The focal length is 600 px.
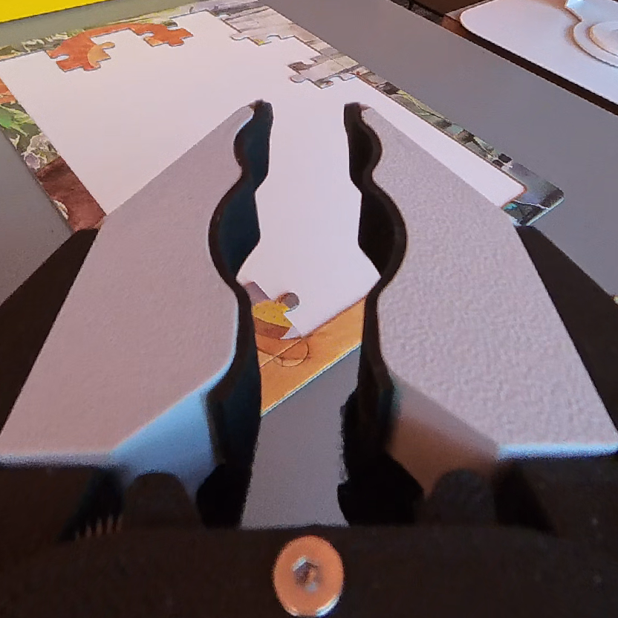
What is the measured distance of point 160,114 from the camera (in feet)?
1.074

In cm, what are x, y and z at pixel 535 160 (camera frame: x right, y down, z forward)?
(13.0, -8.7, 32.8)

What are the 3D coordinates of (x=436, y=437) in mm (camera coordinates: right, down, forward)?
(15, 13, 73)

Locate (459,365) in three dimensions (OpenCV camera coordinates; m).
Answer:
(0.019, 0.006, 0.076)

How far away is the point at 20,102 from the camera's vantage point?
325mm

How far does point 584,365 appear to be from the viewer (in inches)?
2.99

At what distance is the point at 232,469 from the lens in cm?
21.3

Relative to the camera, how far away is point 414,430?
76mm

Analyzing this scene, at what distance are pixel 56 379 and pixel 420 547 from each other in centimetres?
4.5

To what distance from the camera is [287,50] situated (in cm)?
38.6

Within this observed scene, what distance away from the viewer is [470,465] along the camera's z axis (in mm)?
71

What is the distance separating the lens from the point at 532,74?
0.391 m

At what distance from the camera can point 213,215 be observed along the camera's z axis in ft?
0.315
